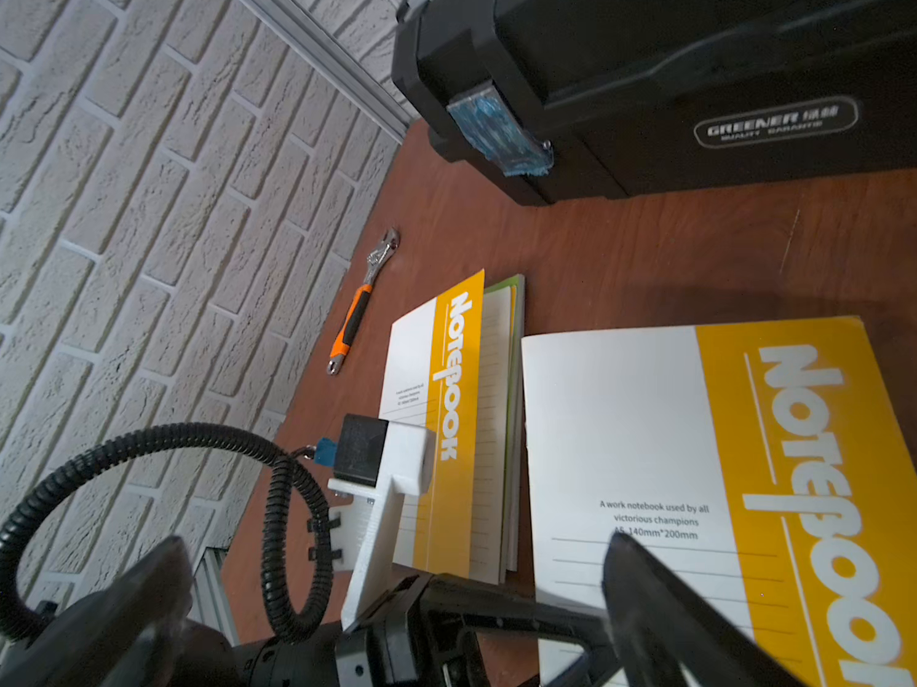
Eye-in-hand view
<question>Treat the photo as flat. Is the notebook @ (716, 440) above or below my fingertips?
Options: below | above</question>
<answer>above</answer>
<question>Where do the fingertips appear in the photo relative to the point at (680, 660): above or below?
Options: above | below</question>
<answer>above</answer>
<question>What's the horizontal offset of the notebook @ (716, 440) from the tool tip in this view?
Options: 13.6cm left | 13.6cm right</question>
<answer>13.6cm right</answer>
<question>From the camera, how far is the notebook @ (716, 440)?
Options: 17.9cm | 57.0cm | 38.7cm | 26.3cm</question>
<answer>17.9cm</answer>
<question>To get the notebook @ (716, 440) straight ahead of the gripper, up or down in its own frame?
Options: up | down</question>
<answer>down</answer>
